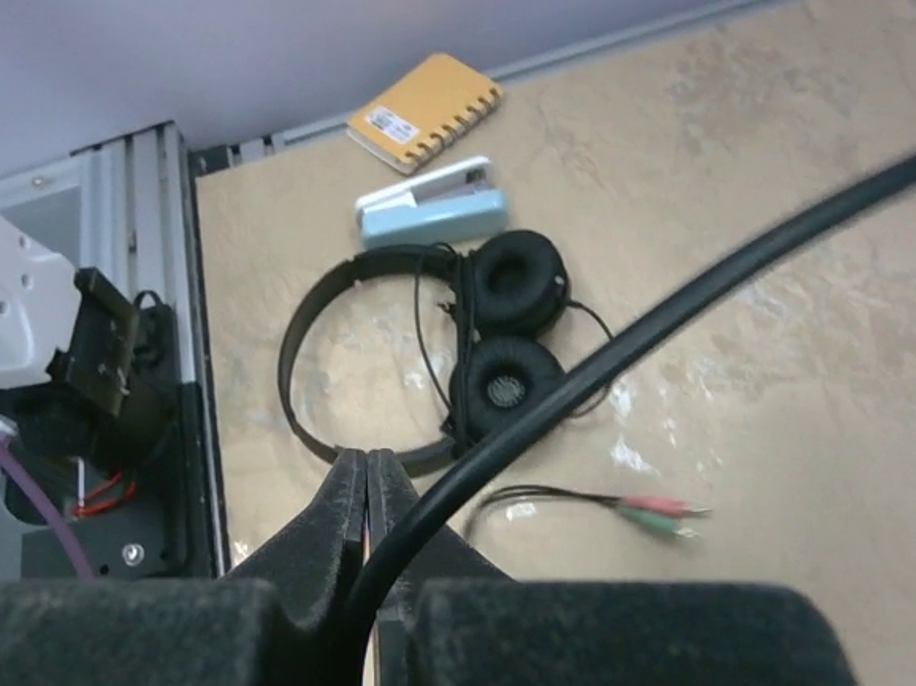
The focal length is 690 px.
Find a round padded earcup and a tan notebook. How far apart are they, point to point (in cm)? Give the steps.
Round padded earcup: pixel (517, 373), depth ≈ 40.5 cm
Tan notebook: pixel (442, 99), depth ≈ 54.7 cm
Gap across the image ≈ 22.4 cm
Depth gap = 54.7 - 40.5 = 14.2 cm
Distance = √(gap across the image² + depth gap²) = √(22.4² + 14.2²) = 26.5 cm
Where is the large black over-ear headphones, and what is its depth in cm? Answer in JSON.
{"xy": [507, 281], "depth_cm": 42.2}
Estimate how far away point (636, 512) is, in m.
0.391
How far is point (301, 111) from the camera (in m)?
0.622
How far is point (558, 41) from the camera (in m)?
0.597
